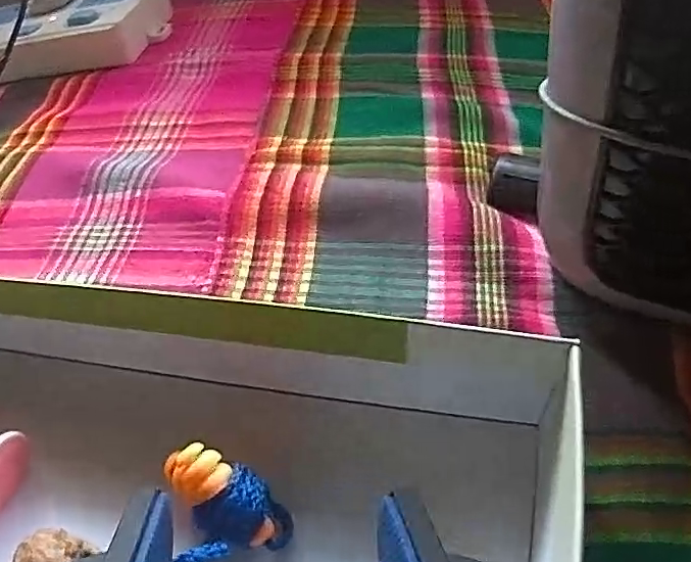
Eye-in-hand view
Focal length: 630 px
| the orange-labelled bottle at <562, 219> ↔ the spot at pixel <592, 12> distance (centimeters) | Not in the image. |
| range to the white power strip (centimeters) | 30.4 |
| the spot at pixel <108, 407> depth estimate (centimeters) | 16.2 |
